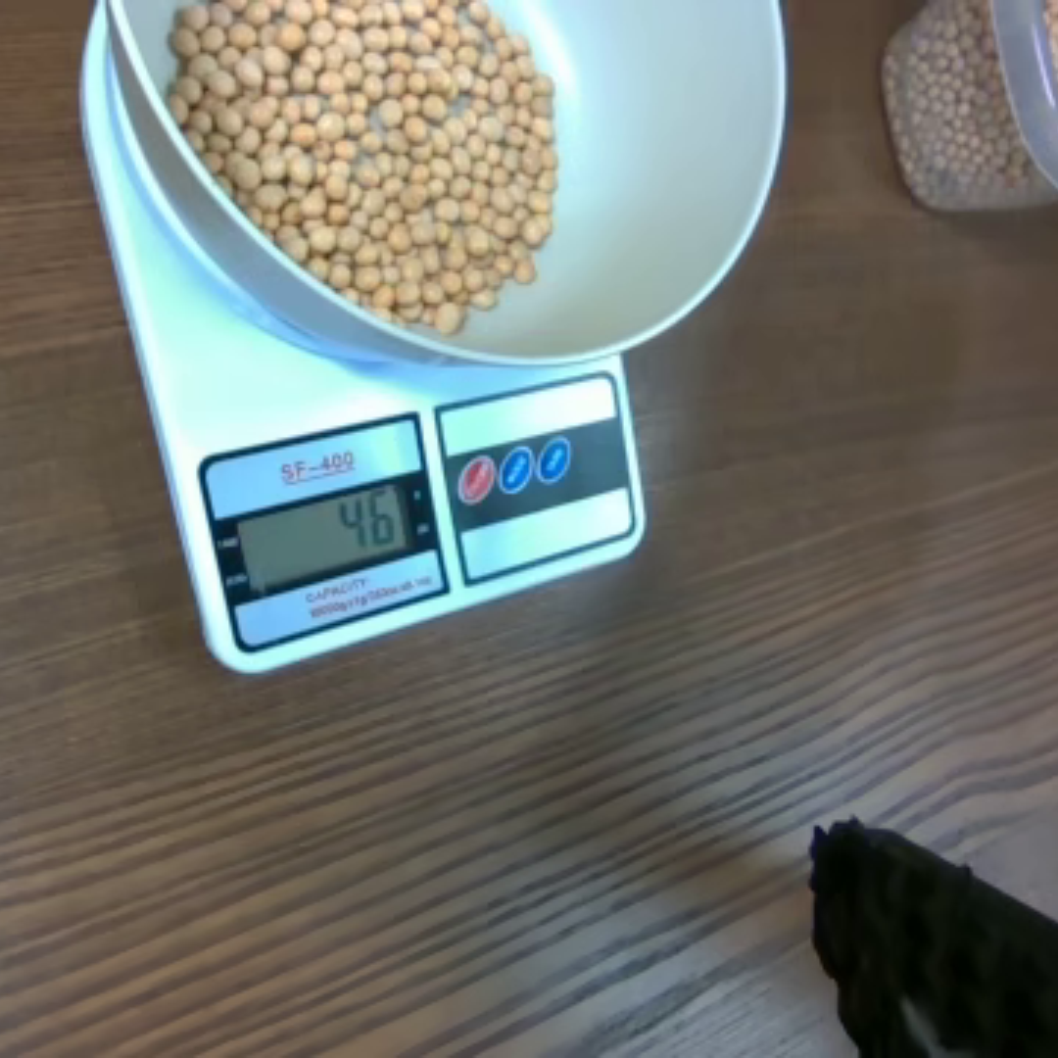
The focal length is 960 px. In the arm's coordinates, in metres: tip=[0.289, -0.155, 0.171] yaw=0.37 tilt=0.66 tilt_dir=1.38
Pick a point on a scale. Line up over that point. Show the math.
Scale: at (398, 489)
Where the gripper would land: (141, 705)
Error right in the picture: about 0.068 m
Error up in the picture: about 0.062 m
Picture right, in the arm's axes = (cos(yaw), sin(yaw)) = (cos(0.37), sin(0.37)) = (0.932, 0.362)
Picture up, in the arm's axes = (-sin(yaw), cos(yaw)) = (-0.362, 0.932)
Move = error right * picture right + error up * picture up = 0.068 * (0.932, 0.362) + 0.062 * (-0.362, 0.932) = (0.041, 0.082) m
New position = tip + move = (0.289, -0.155) + (0.041, 0.082) = (0.330, -0.073) m
Length of the move = sqrt(0.041^2 + 0.082^2) = 0.092 m
Lined up before moving (within 0.02 m)? 0.092 >= 0.02, so no
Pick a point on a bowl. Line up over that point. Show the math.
Bowl: at (665, 69)
Where the gripper would land: (141, 705)
Error right in the picture: about 0.124 m
Error up in the picture: about 0.175 m
Picture right, in the arm's axes = (cos(yaw), sin(yaw)) = (cos(0.37), sin(0.37)) = (0.932, 0.362)
Picture up, in the arm's axes = (-sin(yaw), cos(yaw)) = (-0.362, 0.932)
Move = error right * picture right + error up * picture up = 0.124 * (0.932, 0.362) + 0.175 * (-0.362, 0.932) = (0.052, 0.208) m
New position = tip + move = (0.289, -0.155) + (0.052, 0.208) = (0.341, 0.053) m
Length of the move = sqrt(0.052^2 + 0.208^2) = 0.214 m
Lined up before moving (within 0.02 m)? 0.214 >= 0.02, so no
